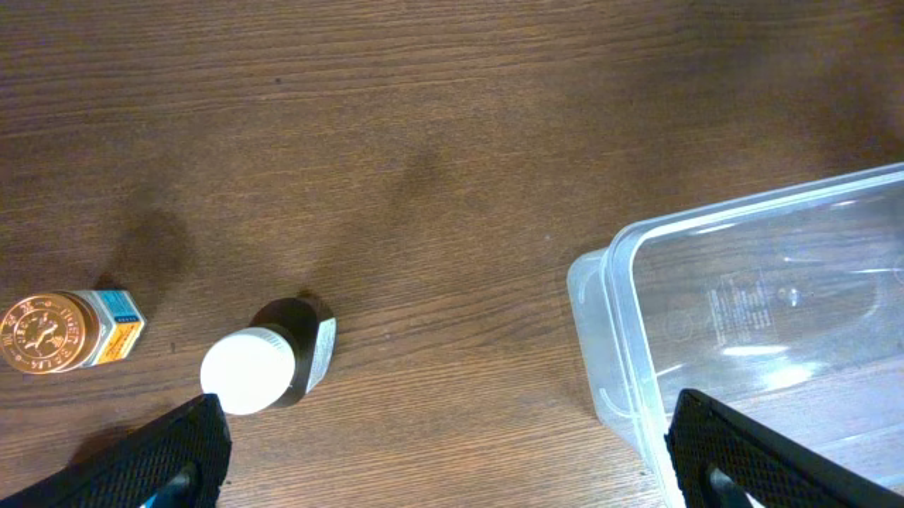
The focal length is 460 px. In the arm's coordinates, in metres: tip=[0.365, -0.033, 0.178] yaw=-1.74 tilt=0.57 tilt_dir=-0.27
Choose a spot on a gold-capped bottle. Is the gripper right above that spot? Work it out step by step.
Gold-capped bottle: at (65, 332)
Spot straight below the gripper: (430, 342)
Offset right in the image: about -0.176 m
Offset up in the image: about 0.008 m
Image right, in the arm's axes = (cos(yaw), sin(yaw)) = (cos(-1.74), sin(-1.74)) = (-0.168, -0.986)
Image up, in the arm's axes = (-sin(yaw), cos(yaw)) = (0.986, -0.168)
Move = offset right * image right + offset up * image up = -0.176 * (-0.168, -0.986) + 0.008 * (0.986, -0.168) = (0.037, 0.172) m
Goal = tip + move = (0.365, -0.033) + (0.037, 0.172) = (0.402, 0.139) m
Length of the move = sqrt(0.037^2 + 0.172^2) = 0.176 m
Lined up (within 0.02 m)? 0.176 >= 0.02, so no
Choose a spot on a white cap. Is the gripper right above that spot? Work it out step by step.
White cap: at (270, 363)
Spot straight below the gripper: (430, 342)
Offset right in the image: about -0.061 m
Offset up in the image: about 0.002 m
Image right, in the arm's axes = (cos(yaw), sin(yaw)) = (cos(-1.74), sin(-1.74)) = (-0.168, -0.986)
Image up, in the arm's axes = (-sin(yaw), cos(yaw)) = (0.986, -0.168)
Move = offset right * image right + offset up * image up = -0.061 * (-0.168, -0.986) + 0.002 * (0.986, -0.168) = (0.012, 0.060) m
Goal = tip + move = (0.365, -0.033) + (0.012, 0.060) = (0.377, 0.027) m
Length of the move = sqrt(0.012^2 + 0.060^2) = 0.061 m
Lined up (within 0.02 m)? 0.061 >= 0.02, so no
